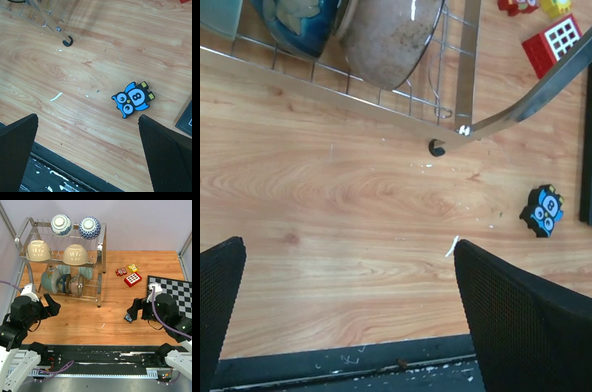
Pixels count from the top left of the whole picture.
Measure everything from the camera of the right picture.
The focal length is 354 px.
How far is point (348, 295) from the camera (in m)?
0.387
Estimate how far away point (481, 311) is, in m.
0.115
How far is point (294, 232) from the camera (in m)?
0.371
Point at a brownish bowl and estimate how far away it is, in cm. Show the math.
Position in the image: (397, 33)
Endpoints: (352, 18), (425, 50)
Size in pixels = √((425 - 352)² + (50 - 18)²) = 80 px
Actual size ≈ 6.5 cm
Distance from the camera = focal length · actual size / size in pixels = 354 · 6.5 / 80 = 28.8 cm
